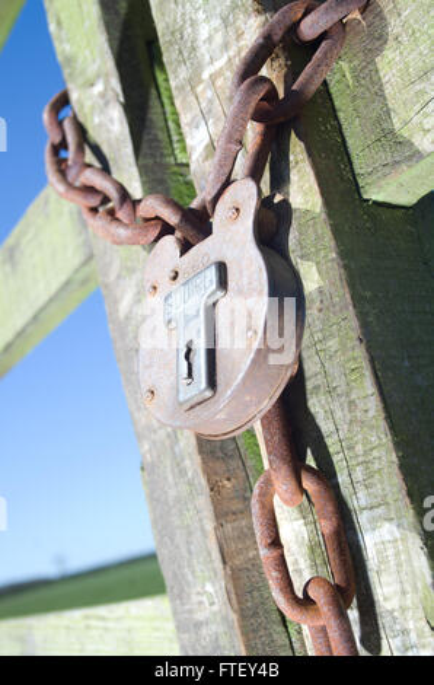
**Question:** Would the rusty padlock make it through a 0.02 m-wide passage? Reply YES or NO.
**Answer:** NO

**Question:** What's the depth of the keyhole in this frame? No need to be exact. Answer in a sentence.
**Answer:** The keyhole sits about 0.40 m away.

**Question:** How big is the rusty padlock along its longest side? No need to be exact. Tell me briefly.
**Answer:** Maybe 0.10 m.

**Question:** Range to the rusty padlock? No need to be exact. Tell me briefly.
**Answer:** Roughly 0.39 m from the viewpoint.

